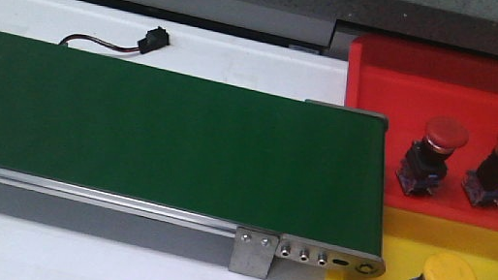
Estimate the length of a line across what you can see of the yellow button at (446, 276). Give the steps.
Real span ≈ 3.7 cm
Edge pixels: (423, 276), (475, 276)
Apparent span = 475 - 423 = 52 px
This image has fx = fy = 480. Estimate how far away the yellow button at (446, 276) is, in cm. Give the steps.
Distance from the camera = focal length · real span / apparent span = 480 · 3.7 / 52 = 34.2 cm
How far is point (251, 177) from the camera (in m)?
0.386
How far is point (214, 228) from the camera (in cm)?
36.6
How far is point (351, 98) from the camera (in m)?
0.512
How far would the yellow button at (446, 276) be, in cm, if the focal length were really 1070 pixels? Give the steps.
Distance from the camera = focal length · real span / apparent span = 1070 · 3.7 / 52 = 76.1 cm
